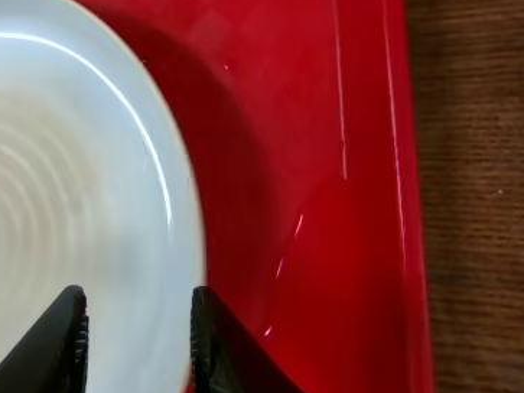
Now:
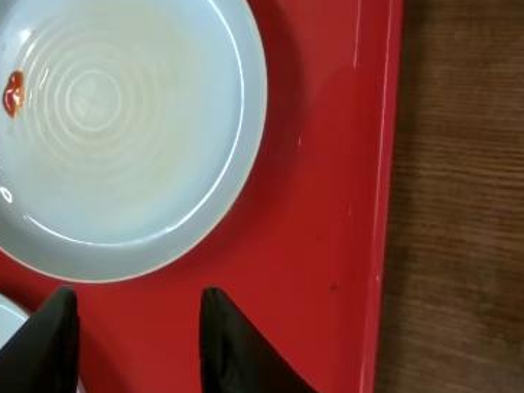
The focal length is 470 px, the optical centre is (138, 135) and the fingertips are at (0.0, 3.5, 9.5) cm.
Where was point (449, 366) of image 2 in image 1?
out of view
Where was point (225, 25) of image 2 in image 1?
[138, 122]
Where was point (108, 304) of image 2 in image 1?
out of view
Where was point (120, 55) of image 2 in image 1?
[3, 172]
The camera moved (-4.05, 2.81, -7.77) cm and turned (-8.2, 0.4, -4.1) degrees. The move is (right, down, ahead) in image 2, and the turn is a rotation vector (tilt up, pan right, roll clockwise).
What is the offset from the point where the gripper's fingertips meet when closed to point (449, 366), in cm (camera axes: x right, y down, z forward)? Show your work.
Same point in image 1: out of view, so can't triangulate
Depth by eye ≈ 19.7 cm
Right of the camera ≈ 13.2 cm
Down from the camera ≈ 9.8 cm
Offset = (right, down, depth) - fingertips = (13.2, 9.8, 19.7) - (0.0, 3.5, 9.5) = (13.2, 6.3, 10.2) cm
Between the fingers? no
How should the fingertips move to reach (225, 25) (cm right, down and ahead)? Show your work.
Same point in image 1: (138, 122)
Lens distortion: small
With the camera's turn undone = (138, 122) rotated by (8.2, -0.4, 4.1) degrees = (138, 54)
Parallax in x = 138 - 225 = -87 px
Pixels from centre = 138 - 138 = 0 px
Depth = (focal length * move right - pixels from centre * move ahead) / parallax = (470 * (-4.05) - 0 * (-7.77)) / (-87) = (-1903.5 - 0) / (-87) = -1903.5 / (-87) = 21.9 cm
Right of the camera = (x - centre x) * depth / focal length = (225 - 138) * 21.9 / 470 = 4.1 cm
Down from the camera = (y - centre y) * depth / focal length = (25 - 135) * 21.9 / 470 = -5.1 cm
Offset = (right, down, depth) - fingertips = (4.1, -5.1, 21.9) - (0.0, 3.5, 9.5) = (4.1, -8.6, 12.4) cm
Between the fingers? no
